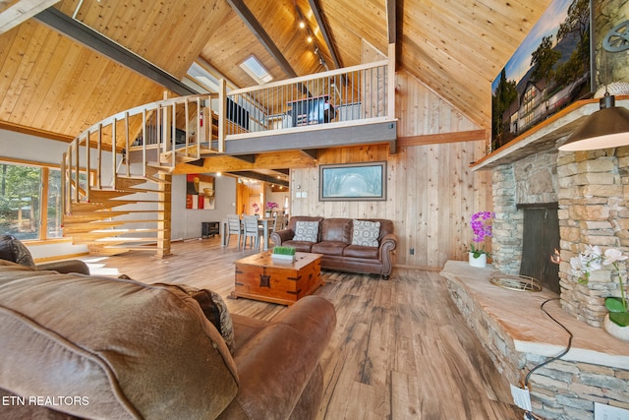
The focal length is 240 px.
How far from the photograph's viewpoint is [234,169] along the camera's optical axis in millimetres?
5574

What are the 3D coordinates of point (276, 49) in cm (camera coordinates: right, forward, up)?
(-80, 498, 338)

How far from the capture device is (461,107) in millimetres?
3822

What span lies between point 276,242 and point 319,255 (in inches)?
48.4

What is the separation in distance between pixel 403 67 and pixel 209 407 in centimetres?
509

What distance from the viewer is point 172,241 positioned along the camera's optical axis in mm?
6832

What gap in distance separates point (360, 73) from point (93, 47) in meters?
3.97

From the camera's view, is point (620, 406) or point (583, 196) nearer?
point (620, 406)

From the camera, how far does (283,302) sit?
251 centimetres

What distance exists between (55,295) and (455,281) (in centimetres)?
270

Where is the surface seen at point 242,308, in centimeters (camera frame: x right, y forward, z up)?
(-75, 244, -102)

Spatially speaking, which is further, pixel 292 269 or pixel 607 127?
pixel 292 269

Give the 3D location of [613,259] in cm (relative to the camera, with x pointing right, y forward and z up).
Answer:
(158, 124, -26)

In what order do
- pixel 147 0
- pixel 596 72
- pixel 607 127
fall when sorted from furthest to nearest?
1. pixel 147 0
2. pixel 596 72
3. pixel 607 127

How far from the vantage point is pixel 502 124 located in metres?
2.33

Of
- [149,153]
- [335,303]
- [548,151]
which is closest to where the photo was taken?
[548,151]

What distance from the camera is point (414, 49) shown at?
339 centimetres

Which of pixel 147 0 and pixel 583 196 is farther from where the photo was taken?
pixel 147 0

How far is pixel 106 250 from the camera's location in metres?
4.96

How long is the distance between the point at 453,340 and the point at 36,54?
6.23 m

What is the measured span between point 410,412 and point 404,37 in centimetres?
410

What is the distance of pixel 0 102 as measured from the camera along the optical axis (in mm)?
3654

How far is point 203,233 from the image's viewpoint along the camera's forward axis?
7879mm
